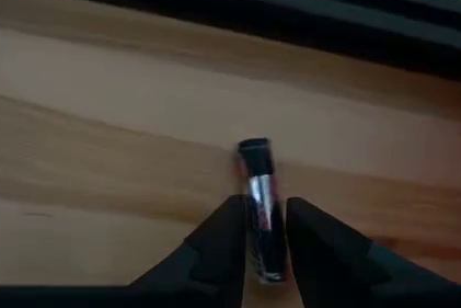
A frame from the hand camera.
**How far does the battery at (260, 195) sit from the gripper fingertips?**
About 0.006 m.

